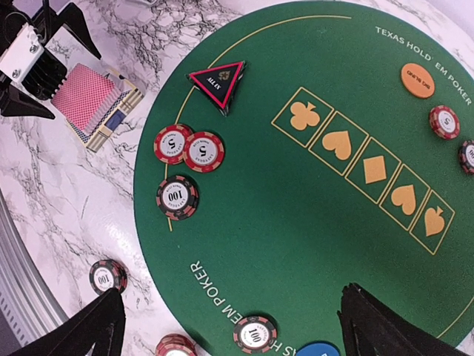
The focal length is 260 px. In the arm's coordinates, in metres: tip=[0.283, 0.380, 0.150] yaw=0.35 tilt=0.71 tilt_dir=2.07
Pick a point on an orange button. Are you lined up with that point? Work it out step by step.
Orange button: at (418, 81)
Spot straight below the gripper: (252, 267)
Error right in the picture ≈ 0.214 m
Error up in the picture ≈ 0.192 m
Picture right, in the arm's axes = (cos(yaw), sin(yaw)) = (cos(0.35), sin(0.35)) = (0.939, 0.343)
Picture up, in the arm's axes = (-sin(yaw), cos(yaw)) = (-0.343, 0.939)
Move = error right * picture right + error up * picture up = 0.214 * (0.939, 0.343) + 0.192 * (-0.343, 0.939) = (0.135, 0.254) m
New position = tip + move = (0.283, 0.380) + (0.135, 0.254) = (0.418, 0.634) m
Distance to move = sqrt(0.135^2 + 0.254^2) = 0.288 m
Lined up (within 0.02 m)? 0.288 >= 0.02, so no
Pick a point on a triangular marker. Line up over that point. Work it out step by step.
Triangular marker: at (218, 81)
Spot straight below the gripper: (252, 267)
Error right in the picture ≈ -0.029 m
Error up in the picture ≈ 0.187 m
Picture right, in the arm's axes = (cos(yaw), sin(yaw)) = (cos(0.35), sin(0.35)) = (0.939, 0.343)
Picture up, in the arm's axes = (-sin(yaw), cos(yaw)) = (-0.343, 0.939)
Move = error right * picture right + error up * picture up = -0.029 * (0.939, 0.343) + 0.187 * (-0.343, 0.939) = (-0.091, 0.166) m
New position = tip + move = (0.283, 0.380) + (-0.091, 0.166) = (0.192, 0.546) m
Distance to move = sqrt((-0.091)^2 + 0.166^2) = 0.189 m
Lined up before moving (within 0.02 m)? 0.189 >= 0.02, so no
